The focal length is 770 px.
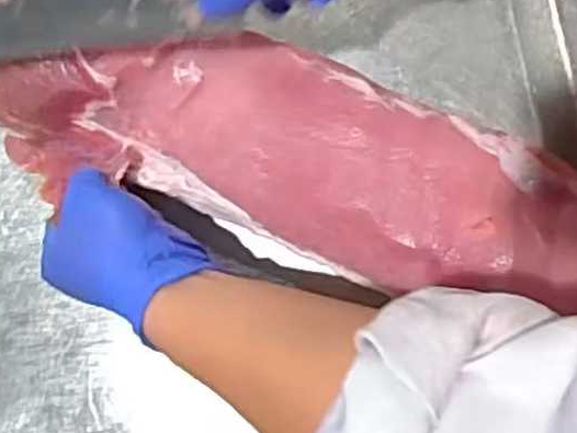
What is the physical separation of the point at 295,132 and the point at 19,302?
236 mm

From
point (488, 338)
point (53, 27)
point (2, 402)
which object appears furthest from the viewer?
point (2, 402)

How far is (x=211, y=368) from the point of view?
0.393m

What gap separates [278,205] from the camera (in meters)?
0.492

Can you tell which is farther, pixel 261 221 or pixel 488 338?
pixel 261 221

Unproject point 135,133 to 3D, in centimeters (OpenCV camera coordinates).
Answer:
(-10.0, -5.6, 51.7)

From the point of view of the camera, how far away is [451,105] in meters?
0.538

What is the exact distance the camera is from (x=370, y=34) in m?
0.554

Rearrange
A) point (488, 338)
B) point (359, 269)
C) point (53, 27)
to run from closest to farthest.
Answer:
point (488, 338), point (53, 27), point (359, 269)

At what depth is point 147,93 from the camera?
508mm

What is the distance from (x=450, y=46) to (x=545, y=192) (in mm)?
136

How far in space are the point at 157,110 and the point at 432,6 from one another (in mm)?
211

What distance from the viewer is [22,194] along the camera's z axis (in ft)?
1.873

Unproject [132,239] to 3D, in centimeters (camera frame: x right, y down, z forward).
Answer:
(-8.6, 1.1, 44.3)

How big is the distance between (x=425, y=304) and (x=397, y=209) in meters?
0.157

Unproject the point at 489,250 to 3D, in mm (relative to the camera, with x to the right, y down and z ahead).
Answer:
(123, 20, 466)

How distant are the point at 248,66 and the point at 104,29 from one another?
94 millimetres

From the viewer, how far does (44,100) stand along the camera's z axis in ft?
1.661

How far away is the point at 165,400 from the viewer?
0.552m

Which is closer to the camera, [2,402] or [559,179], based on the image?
[559,179]

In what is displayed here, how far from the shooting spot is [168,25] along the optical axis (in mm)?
445

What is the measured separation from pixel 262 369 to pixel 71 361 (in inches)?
9.25

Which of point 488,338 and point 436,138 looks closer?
point 488,338
